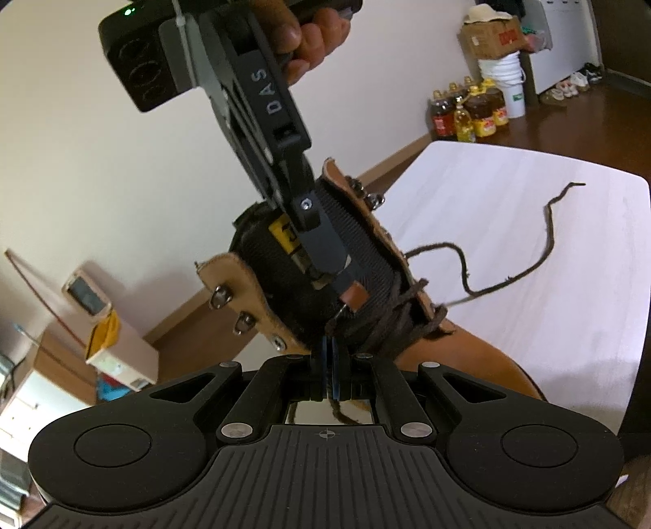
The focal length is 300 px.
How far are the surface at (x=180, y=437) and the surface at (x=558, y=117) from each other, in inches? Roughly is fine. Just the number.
96
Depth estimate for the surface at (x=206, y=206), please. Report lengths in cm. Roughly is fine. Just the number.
142
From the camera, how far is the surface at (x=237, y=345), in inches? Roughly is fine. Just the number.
53
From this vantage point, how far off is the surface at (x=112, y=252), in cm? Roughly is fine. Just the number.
127
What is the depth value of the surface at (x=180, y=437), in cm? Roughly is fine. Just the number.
5
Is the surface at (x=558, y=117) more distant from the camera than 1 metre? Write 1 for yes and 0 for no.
1
